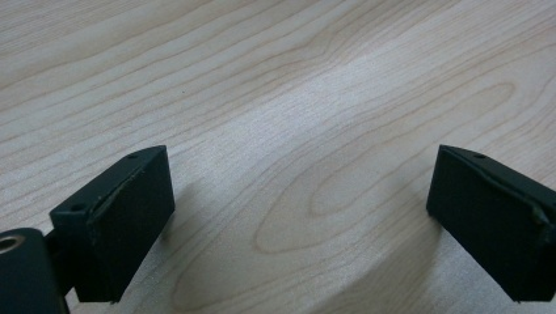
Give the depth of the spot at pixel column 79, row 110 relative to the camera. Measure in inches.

4.8 inches

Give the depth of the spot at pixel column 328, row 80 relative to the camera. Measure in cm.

13.2 centimeters

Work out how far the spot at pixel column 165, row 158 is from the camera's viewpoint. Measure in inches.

3.5 inches

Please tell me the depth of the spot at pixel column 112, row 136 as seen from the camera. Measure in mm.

117 millimeters

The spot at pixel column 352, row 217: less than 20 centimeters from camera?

yes

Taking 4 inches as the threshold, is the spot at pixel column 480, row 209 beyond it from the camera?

no

